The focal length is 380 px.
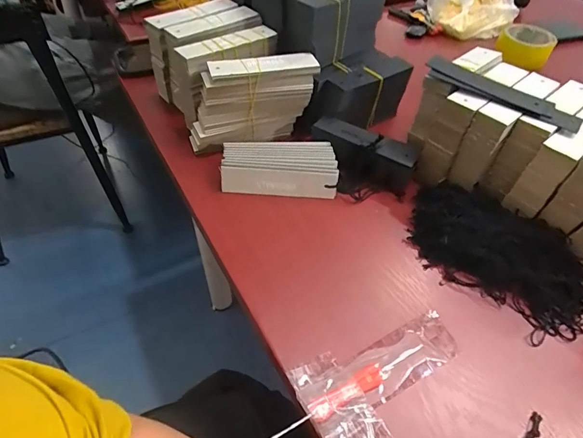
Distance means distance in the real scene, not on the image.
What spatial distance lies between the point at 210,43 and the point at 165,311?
36.81 inches

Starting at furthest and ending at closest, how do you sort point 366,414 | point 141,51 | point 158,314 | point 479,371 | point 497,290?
point 158,314 > point 141,51 > point 497,290 > point 479,371 > point 366,414

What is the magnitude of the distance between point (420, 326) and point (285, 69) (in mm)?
311

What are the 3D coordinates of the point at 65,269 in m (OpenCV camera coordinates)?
(-0.769, 0.171, 1.308)

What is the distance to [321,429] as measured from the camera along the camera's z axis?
274mm

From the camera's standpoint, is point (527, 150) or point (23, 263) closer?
point (527, 150)

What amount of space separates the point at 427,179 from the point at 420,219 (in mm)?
68

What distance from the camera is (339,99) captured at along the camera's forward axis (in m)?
0.464

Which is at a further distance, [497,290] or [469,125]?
[469,125]

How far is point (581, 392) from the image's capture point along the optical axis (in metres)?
0.312

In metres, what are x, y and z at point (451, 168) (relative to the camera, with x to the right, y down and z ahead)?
(0.186, -0.058, 0.446)

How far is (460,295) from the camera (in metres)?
0.365

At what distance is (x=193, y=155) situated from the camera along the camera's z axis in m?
0.470

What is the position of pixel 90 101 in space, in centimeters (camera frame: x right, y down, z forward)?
(-52.9, -30.9, 101.3)

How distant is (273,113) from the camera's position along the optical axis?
1.562ft

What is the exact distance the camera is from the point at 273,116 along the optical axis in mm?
479

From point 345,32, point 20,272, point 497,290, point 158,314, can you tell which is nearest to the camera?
point 497,290

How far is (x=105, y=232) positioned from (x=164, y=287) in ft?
0.971

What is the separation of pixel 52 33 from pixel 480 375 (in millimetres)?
1127

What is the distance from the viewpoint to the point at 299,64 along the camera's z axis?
443 millimetres

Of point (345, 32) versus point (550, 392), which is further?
point (345, 32)

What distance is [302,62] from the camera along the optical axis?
1.465 ft

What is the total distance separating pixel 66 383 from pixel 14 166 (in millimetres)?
1702
